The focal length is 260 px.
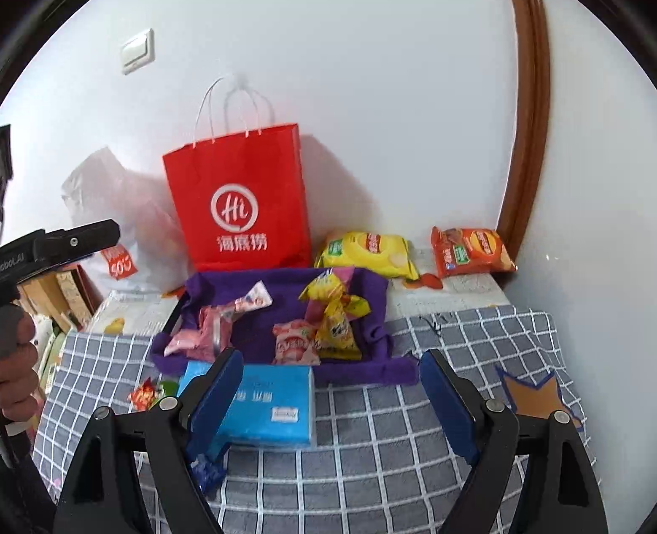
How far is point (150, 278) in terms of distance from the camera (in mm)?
427

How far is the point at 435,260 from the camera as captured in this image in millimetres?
508

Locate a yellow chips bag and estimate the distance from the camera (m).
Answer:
(369, 252), 0.479 m

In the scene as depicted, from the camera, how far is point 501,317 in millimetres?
369

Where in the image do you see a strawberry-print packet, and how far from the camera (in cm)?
(295, 342), 33.1 cm

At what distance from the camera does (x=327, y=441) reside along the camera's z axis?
0.24m

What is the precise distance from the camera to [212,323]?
0.32 metres

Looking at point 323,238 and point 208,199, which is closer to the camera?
point 208,199

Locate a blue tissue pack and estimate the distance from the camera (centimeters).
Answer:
[272,404], 22.7 centimeters

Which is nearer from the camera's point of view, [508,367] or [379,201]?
[508,367]

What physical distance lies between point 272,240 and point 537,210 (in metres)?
0.56

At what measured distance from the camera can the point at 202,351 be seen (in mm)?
305

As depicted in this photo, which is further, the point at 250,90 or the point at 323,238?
the point at 323,238

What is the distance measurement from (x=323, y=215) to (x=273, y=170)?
0.19 meters

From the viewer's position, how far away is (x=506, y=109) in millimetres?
375

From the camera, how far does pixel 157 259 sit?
0.42 meters

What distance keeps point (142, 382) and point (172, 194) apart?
311 mm

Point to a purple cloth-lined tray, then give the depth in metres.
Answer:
(285,285), 0.457 metres

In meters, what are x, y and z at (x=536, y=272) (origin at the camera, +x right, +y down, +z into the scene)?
(0.465, 0.004, 0.445)

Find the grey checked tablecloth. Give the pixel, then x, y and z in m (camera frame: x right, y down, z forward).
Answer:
(369, 459), at (0.044, 0.205, 0.221)

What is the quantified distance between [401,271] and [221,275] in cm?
33.5

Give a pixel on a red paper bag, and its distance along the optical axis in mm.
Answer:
(238, 205), 396 mm

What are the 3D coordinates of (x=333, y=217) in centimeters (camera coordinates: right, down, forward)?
(1.1, -10.3, 53.4)
